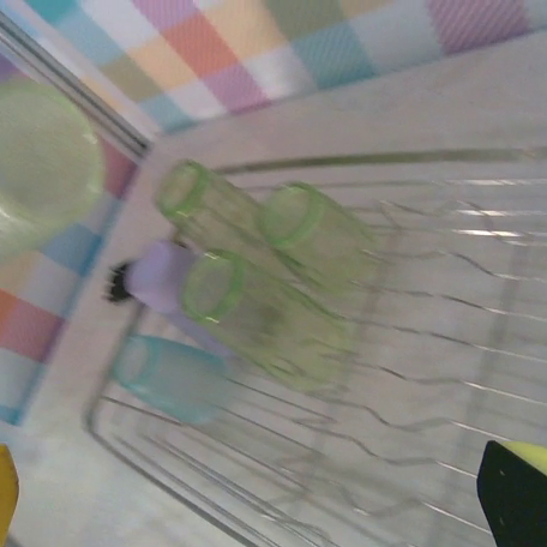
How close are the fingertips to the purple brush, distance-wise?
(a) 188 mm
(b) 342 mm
b
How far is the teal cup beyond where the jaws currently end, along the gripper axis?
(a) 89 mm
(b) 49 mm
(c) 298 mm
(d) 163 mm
c
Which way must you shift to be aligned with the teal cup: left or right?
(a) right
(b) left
b
